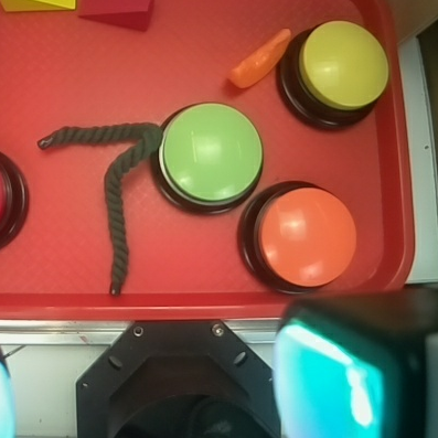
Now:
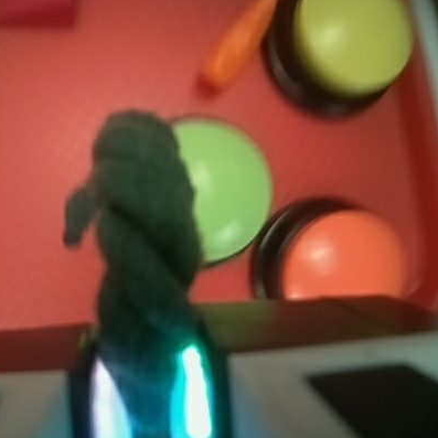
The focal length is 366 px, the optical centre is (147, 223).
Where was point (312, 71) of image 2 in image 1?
[307, 88]
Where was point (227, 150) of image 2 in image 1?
[234, 125]
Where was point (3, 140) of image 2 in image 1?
[78, 96]
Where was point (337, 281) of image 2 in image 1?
[299, 238]
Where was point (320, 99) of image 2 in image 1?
[312, 112]
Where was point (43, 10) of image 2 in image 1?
[127, 14]
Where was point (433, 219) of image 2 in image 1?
[392, 223]
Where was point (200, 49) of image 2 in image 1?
[231, 62]
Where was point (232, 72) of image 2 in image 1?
[249, 79]
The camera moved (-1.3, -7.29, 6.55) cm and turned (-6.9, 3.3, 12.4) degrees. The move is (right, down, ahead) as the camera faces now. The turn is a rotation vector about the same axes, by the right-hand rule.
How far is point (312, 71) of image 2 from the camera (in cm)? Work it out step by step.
Match in image 1: (307, 88)
Lens distortion: too large to triangulate
Depth ≈ 19.6 cm
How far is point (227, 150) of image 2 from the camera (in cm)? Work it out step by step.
Match in image 1: (234, 125)
Lens distortion: small
With the camera's turn undone = (234, 125) rotated by (6.9, -3.3, -12.4) degrees = (187, 63)
Shift in y = 63 − 150 = -87 px
Pixels from centre = 63 − 223 = -160 px
Depth = (focal length × move down − pixels from centre × move ahead) / shift = (366 × (-7.29) − (-160) × 6.55) / (-87) = (-2668.14 − (-1048)) / (-87) = -1620.14 / (-87) = 18.6 cm
